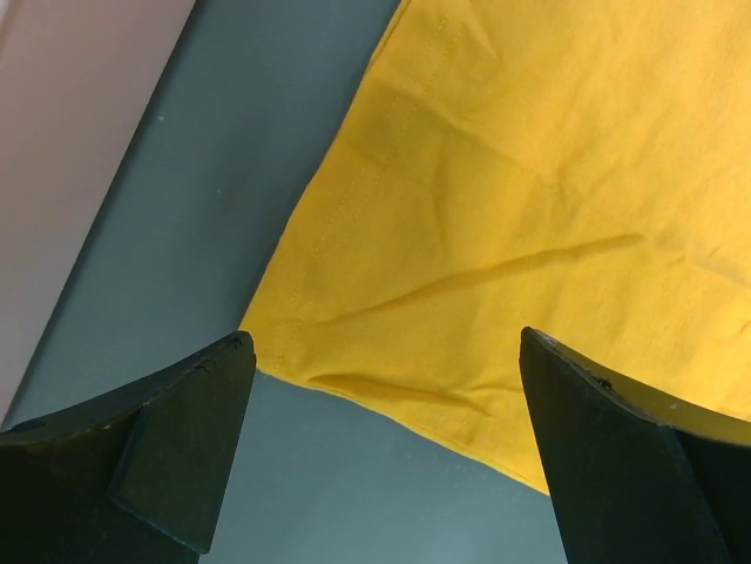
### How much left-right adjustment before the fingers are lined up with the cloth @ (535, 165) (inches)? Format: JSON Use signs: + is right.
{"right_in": 2.2}

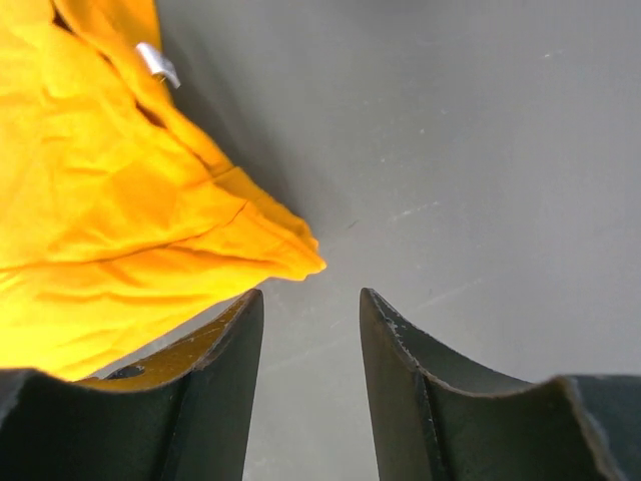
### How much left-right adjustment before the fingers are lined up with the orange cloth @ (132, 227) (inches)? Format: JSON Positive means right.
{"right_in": -3.6}

